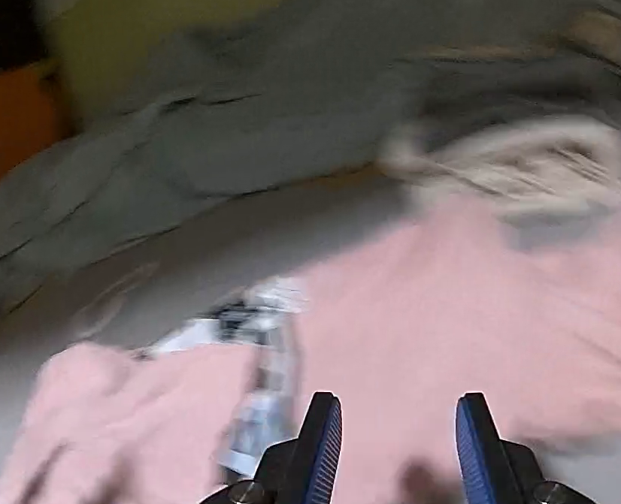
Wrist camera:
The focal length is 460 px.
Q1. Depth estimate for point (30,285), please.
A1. 71.4 cm

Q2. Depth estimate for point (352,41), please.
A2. 72.2 cm

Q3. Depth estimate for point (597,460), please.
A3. 12.5 cm

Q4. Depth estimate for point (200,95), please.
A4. 72.6 cm

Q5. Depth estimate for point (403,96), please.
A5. 50.7 cm

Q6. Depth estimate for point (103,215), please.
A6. 70.9 cm

